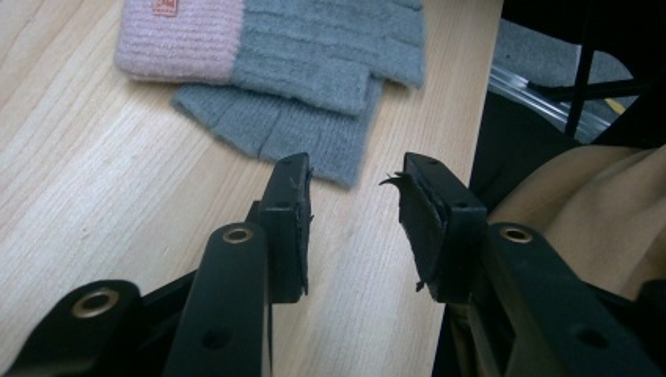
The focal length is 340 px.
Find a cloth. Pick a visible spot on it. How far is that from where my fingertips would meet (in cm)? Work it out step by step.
Where the fingertips would meet: at (348, 173), depth ≈ 10.8 cm
Cloth: at (292, 49), depth ≈ 18.2 cm
Forward = object depth − fingertip depth = 18.2 − 10.8 = 7.4 cm
Right of the fingertips ≈ -2.6 cm
Down from the fingertips ≈ -7.0 cm
Straight-line distance = √(forward² + right² + down²) = √(7.4² + (-2.6)² + (-7.0)²) = 10.5 cm
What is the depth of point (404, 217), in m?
0.107
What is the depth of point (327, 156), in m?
0.165
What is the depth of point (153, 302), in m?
0.066
